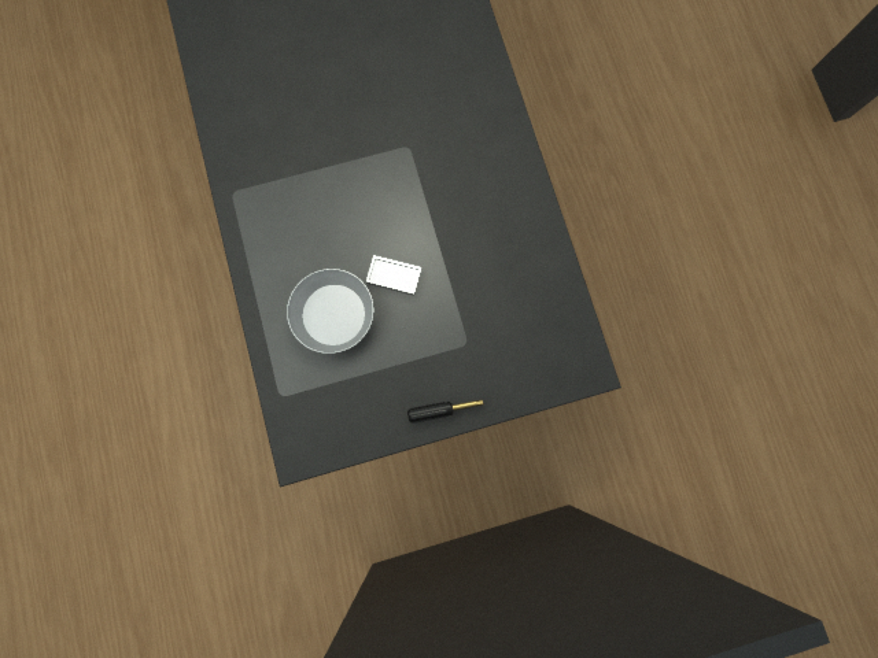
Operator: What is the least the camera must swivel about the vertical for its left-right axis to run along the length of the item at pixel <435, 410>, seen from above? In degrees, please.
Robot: 11
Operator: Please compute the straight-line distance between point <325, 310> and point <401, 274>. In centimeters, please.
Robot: 12.6
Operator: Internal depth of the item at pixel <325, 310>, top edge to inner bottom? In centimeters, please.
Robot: 3.0
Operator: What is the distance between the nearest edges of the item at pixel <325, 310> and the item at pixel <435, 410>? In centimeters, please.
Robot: 12.1
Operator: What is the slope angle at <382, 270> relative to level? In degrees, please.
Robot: 1
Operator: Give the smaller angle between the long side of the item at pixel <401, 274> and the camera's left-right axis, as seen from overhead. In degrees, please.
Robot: 15
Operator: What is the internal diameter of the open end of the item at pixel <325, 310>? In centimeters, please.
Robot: 12.3
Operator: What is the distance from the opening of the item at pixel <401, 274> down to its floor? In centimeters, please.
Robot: 0.8
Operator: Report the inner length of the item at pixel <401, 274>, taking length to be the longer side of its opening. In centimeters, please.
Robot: 6.8
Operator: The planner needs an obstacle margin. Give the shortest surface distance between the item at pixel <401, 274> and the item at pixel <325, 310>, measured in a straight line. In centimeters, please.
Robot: 1.3
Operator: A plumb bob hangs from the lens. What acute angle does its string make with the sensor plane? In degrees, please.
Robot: 79
